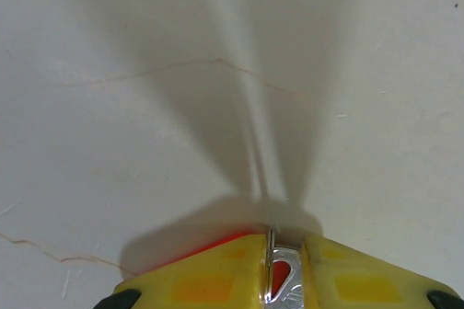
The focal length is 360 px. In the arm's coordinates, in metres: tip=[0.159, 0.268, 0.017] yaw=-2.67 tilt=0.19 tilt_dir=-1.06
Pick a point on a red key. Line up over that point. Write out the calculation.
Red key: pixel (283, 292)
Going straight down, the gripper lands at: (285, 246)
Error right in the image ≈ -0.001 m
Error up in the image ≈ -0.015 m
Image right, in the arm's axes = (cos(yaw), sin(yaw)) = (cos(-2.67), sin(-2.67)) = (-0.891, -0.454)
Image up, in the arm's axes = (-sin(yaw), cos(yaw)) = (0.454, -0.891)
Move = error right × image right + error up × image up = -0.001 × (-0.891, -0.454) + (-0.015) × (0.454, -0.891) = (-0.006, 0.014) m
Target = tip + move = (0.159, 0.268) + (-0.006, 0.014) = (0.153, 0.282) m
Length of the move = √((-0.006)² + 0.014²) = 0.015 m
Lined up before the move (within 0.02 m)? 0.015 < 0.02, so yes
